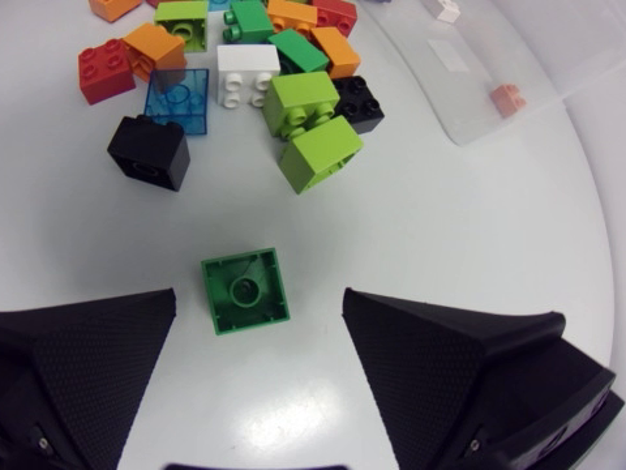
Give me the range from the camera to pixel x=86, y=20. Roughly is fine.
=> 13 cm
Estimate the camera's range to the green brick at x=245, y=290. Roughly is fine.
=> 13 cm
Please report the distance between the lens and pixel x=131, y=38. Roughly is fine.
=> 11 cm
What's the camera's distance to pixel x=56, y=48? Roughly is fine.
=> 12 cm
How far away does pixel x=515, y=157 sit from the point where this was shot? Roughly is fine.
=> 23 cm
